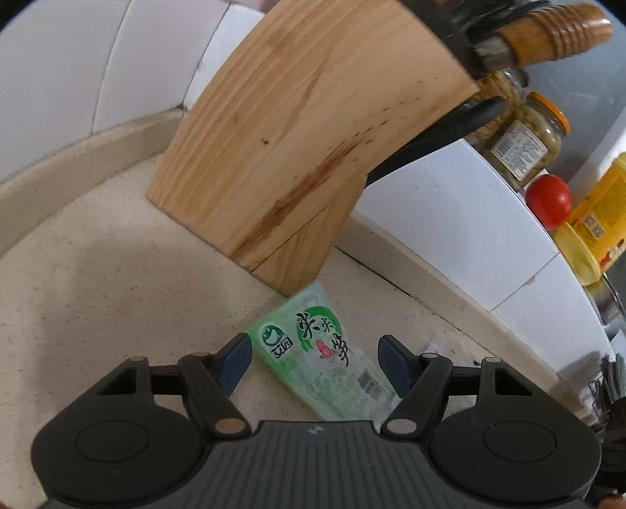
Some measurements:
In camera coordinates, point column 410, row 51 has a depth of 11.1 centimeters.
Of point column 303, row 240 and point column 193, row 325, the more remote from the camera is point column 303, row 240.
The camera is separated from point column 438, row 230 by 29.1 centimeters.
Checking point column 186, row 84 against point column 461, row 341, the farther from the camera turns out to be point column 461, row 341.
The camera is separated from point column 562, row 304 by 30.2 centimeters.
